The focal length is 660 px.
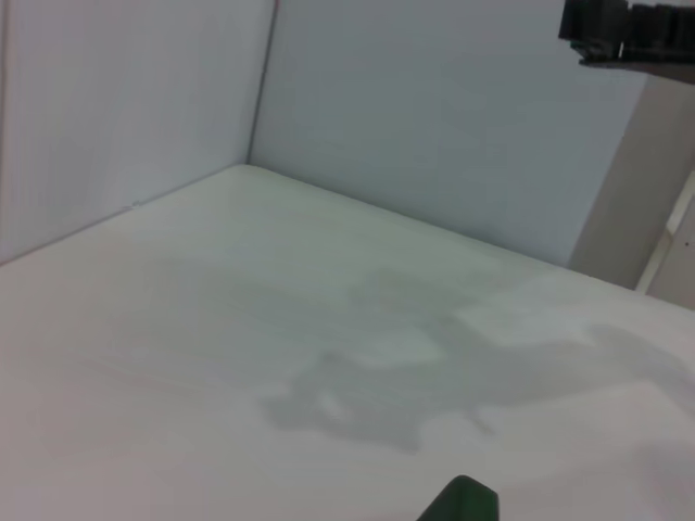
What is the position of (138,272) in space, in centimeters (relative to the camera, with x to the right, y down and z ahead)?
(-14.3, 0.7, 47.1)

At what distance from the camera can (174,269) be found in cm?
49.0

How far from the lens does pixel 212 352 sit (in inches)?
16.02

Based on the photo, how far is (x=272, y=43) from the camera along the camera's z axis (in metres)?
0.75

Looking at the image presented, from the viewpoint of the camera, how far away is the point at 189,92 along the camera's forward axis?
0.62 meters

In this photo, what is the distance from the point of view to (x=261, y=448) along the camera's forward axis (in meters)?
0.34

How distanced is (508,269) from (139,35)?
410 millimetres

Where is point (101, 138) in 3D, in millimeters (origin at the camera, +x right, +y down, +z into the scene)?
(-180, -95, 503)

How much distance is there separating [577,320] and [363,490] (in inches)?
13.51

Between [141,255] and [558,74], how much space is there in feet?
1.52

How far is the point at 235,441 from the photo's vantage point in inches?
13.35

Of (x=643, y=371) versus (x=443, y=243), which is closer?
(x=643, y=371)

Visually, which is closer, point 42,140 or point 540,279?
point 42,140

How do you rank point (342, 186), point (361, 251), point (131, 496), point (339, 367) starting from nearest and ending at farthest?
point (131, 496) < point (339, 367) < point (361, 251) < point (342, 186)

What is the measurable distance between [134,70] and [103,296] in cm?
20.1

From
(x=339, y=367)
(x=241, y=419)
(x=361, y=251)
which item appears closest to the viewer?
(x=241, y=419)

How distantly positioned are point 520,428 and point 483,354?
0.284 ft

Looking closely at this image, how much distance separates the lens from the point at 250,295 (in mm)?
486

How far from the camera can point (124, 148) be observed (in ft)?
1.76

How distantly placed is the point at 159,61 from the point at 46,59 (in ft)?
0.45

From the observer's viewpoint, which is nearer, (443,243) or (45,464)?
(45,464)

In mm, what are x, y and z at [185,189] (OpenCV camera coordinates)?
(-151, -72, 647)

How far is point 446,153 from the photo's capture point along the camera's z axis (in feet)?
2.45
